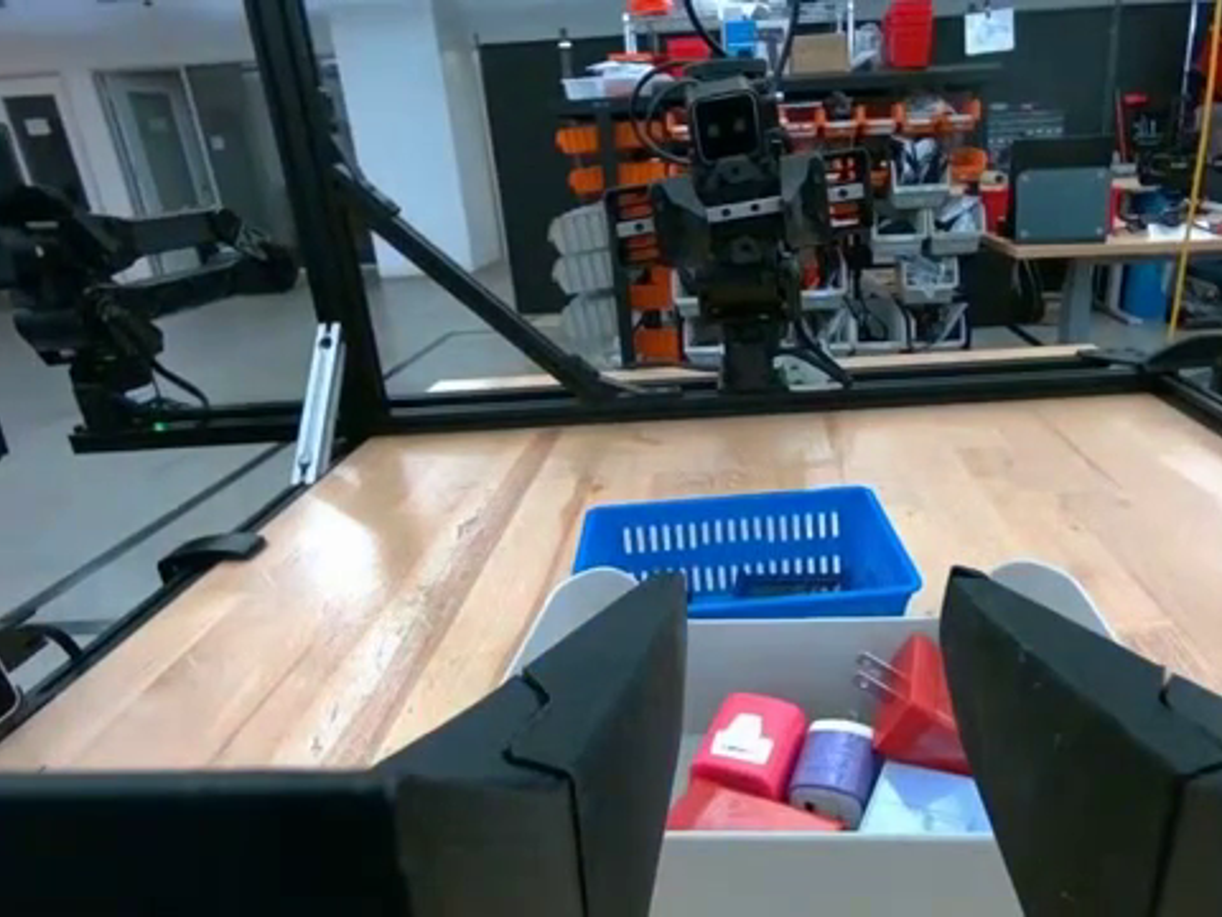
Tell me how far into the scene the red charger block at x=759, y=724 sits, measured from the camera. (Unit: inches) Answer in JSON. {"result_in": 11.8}
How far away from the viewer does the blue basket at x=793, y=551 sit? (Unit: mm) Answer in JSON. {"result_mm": 438}
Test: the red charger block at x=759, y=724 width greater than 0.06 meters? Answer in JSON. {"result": false}
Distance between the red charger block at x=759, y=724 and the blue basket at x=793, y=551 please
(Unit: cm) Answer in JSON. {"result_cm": 14.7}
